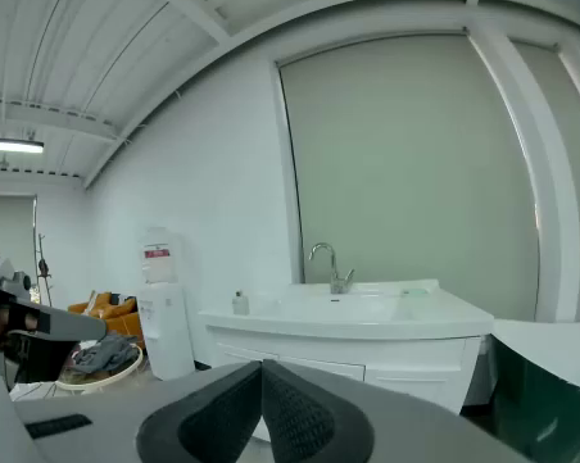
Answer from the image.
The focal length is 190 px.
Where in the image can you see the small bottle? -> (239, 302)
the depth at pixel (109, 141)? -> approximately 190 centimeters
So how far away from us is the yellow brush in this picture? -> no yellow brush in view
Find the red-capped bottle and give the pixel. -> not visible
